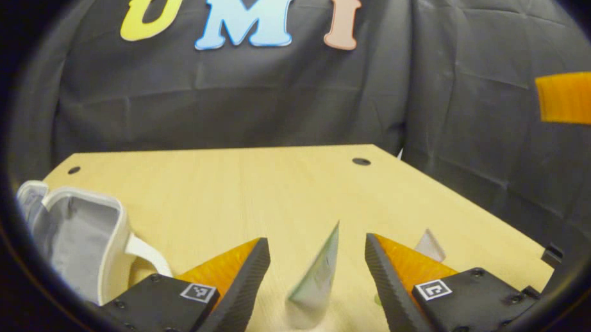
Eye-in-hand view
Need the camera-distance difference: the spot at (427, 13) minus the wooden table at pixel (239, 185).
approximately 13.2 cm
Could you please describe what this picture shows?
A gripper with two black and orange fingers is held over a light wooden table with a white container on the left, a pale pointed object between the fingers, and a dark cloth backdrop with colourful letters behind.
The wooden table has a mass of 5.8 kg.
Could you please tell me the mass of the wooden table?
The wooden table has a mass of 5.8 kg.
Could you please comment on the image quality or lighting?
The scene is brightly lit but somewhat soft in detail, with dark, rounded corners from a wide-angle lens.
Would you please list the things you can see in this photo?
I can see a light wooden table, a white container with a handle, a pale pointed object, gripper fingers, a dark cloth backdrop and colourful letters.
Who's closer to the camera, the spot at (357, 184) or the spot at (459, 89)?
the spot at (357, 184)
